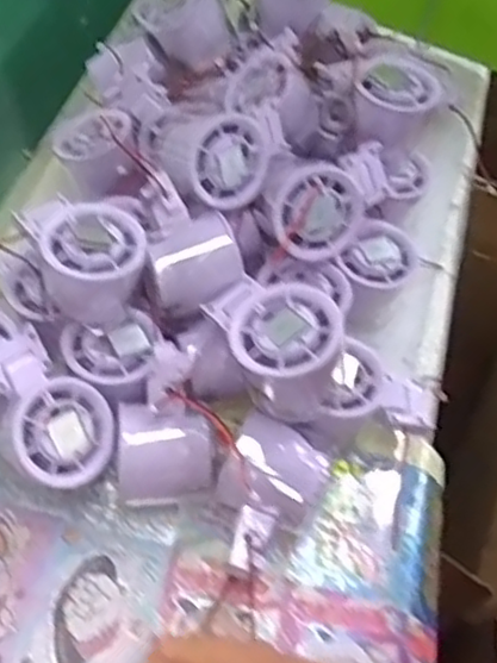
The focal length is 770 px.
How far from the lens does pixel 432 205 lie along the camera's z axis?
623 mm

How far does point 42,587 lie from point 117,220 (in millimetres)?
210

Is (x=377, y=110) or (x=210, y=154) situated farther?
(x=377, y=110)

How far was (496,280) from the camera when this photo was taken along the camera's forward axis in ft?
2.73

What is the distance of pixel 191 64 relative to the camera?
0.60 m

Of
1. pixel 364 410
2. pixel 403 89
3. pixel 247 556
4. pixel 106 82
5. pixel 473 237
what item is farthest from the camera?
pixel 473 237

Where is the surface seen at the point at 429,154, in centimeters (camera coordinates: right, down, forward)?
(14.7, -14.5, 64.5)

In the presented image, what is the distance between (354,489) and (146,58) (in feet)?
1.19

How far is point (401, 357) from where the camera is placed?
0.54m

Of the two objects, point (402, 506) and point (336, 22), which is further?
point (336, 22)

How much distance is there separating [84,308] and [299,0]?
31.7 cm

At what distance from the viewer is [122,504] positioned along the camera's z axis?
45.2 centimetres

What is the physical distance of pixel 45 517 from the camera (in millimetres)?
438

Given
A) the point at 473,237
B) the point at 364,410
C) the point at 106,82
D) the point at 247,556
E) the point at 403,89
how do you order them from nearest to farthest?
the point at 247,556, the point at 364,410, the point at 403,89, the point at 106,82, the point at 473,237

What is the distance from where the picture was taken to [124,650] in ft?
1.33

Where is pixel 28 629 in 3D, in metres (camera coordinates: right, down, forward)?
(-0.118, 0.159, 0.402)

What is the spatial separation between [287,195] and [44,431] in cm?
20.6

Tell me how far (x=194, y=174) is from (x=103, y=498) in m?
0.21

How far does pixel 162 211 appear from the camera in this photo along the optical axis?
1.564ft

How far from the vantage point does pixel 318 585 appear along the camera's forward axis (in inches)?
17.28

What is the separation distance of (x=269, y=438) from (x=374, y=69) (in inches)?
10.44

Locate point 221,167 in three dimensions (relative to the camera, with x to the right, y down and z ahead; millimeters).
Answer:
(-18, -103, 481)

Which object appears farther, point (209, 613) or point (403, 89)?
point (403, 89)
